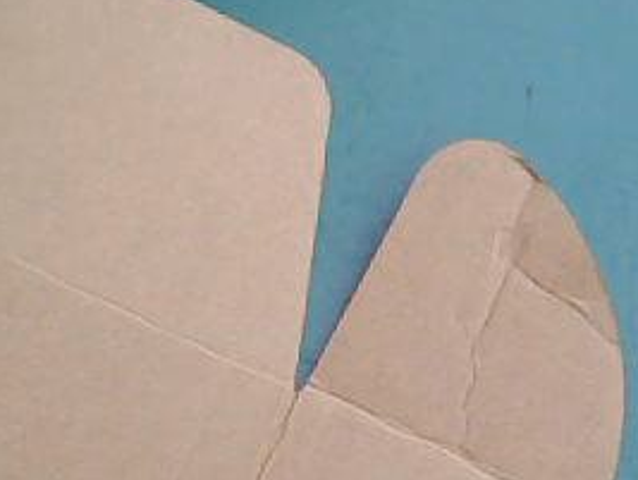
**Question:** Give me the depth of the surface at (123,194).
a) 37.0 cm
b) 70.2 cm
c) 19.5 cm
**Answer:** a) 37.0 cm

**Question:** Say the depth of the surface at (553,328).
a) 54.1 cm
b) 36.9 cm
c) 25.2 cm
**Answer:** b) 36.9 cm

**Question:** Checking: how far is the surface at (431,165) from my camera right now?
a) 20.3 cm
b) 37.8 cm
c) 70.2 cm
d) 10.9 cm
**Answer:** b) 37.8 cm

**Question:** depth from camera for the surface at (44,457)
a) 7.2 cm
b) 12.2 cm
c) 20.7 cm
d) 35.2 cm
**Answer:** d) 35.2 cm

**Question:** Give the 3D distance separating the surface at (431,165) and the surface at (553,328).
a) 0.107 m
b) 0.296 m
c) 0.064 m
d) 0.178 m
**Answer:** c) 0.064 m

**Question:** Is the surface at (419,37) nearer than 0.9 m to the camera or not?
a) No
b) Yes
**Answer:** b) Yes

